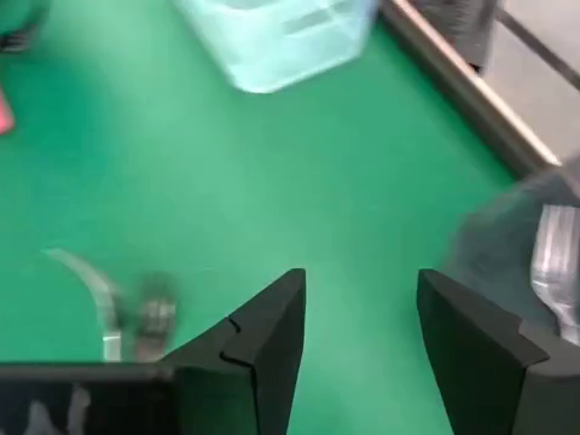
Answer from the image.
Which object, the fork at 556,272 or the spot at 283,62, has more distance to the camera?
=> The spot at 283,62.
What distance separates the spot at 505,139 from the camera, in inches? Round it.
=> Around 11in.
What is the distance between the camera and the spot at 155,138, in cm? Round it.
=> Around 31cm.
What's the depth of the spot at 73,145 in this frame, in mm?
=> Around 308mm.
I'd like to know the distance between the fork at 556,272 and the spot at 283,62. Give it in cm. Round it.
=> Around 24cm.
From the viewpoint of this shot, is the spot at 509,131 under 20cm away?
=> No.
